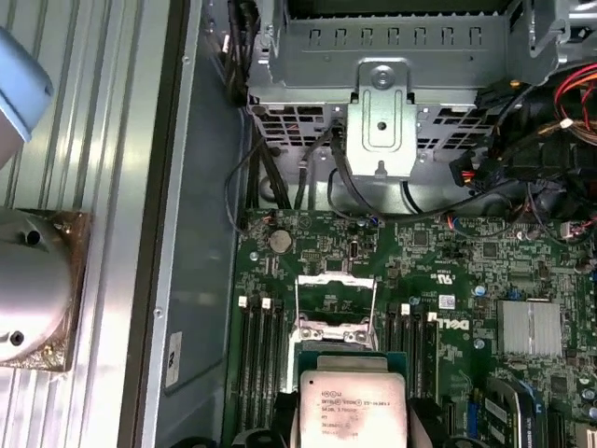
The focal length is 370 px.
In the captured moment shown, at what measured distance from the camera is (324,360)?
13.8 cm

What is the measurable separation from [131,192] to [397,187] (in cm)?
23.1

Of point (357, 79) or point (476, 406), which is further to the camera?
point (476, 406)

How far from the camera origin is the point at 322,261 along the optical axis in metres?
0.327

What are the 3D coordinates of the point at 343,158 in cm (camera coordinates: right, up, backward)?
(3.3, 5.1, -26.7)

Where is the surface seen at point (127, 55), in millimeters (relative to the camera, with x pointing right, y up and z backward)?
(-92, 93, -195)

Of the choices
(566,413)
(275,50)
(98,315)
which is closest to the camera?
(98,315)

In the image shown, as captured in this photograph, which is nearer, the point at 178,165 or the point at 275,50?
the point at 178,165

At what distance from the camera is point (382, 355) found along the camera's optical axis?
0.464ft

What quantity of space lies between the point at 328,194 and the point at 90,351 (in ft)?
0.715

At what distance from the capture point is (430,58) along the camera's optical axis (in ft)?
0.843

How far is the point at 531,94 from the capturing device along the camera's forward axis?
25.1 cm

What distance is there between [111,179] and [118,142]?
0.020m

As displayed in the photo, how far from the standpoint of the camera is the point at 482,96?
24.8 centimetres

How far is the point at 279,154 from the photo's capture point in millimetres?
343

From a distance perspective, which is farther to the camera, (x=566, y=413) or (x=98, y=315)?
(x=566, y=413)

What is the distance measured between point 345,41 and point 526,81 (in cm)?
12.3

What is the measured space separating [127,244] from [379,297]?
21.4 cm

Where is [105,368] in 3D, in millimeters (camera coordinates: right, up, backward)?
(-94, -68, -179)

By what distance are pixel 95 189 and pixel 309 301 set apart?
0.636 ft

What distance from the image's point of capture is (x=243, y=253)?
12.99 inches

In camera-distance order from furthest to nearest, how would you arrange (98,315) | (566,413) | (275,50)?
(566,413) > (275,50) > (98,315)

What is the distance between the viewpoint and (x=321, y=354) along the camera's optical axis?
5.47 inches
